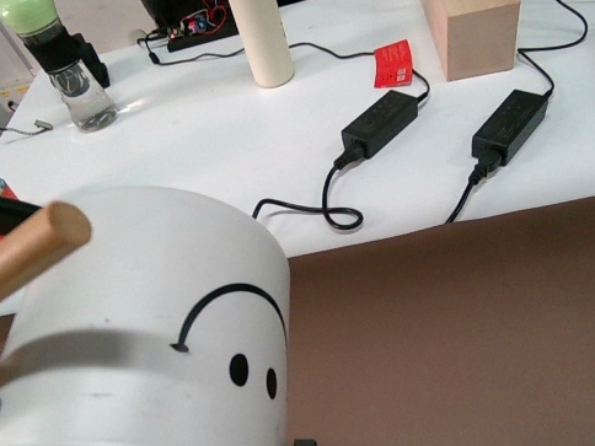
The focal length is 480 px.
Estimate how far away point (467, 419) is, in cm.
38.5
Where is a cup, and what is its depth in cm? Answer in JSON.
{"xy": [141, 388], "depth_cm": 10.8}
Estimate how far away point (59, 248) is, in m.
0.092
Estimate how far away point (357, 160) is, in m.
0.615
